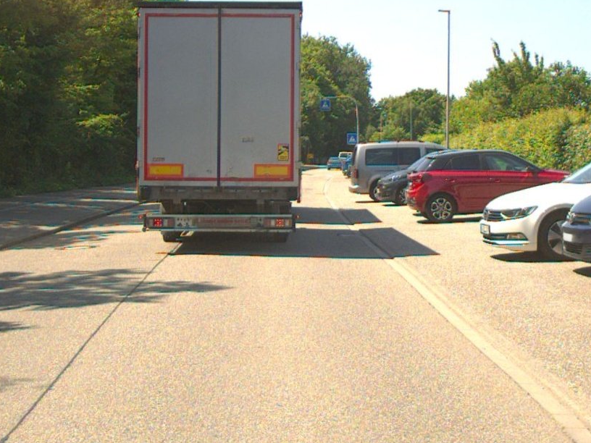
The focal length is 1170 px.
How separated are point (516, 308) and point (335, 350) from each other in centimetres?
277

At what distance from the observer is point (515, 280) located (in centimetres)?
1344

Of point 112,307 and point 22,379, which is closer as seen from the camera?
point 22,379

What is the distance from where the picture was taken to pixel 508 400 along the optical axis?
7467 mm

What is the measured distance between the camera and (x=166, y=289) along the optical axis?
503 inches

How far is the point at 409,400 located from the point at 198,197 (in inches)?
494

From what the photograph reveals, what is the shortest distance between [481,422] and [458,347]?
2547mm

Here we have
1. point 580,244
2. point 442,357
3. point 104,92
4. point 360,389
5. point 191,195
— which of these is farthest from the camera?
point 104,92

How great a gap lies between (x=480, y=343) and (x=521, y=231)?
6621mm

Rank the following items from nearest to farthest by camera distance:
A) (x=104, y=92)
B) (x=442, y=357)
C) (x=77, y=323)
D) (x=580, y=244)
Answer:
(x=442, y=357) < (x=77, y=323) < (x=580, y=244) < (x=104, y=92)

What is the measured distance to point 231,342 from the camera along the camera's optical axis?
939 centimetres

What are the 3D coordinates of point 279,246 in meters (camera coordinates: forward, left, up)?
(18.37, 0.26, -0.37)

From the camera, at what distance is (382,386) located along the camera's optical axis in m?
7.77

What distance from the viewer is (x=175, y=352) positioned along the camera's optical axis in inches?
350

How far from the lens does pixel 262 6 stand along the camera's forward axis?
1768 centimetres

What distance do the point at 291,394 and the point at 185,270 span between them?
761cm

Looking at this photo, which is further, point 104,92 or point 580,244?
point 104,92

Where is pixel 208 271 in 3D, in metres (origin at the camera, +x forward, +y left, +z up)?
(14.83, 1.09, -0.60)

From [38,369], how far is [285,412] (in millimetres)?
2165

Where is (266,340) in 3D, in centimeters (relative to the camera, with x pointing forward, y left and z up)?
(950, 24, -91)

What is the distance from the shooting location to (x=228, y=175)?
17722mm

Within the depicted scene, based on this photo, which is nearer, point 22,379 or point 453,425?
point 453,425

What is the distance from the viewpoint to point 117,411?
6892 millimetres
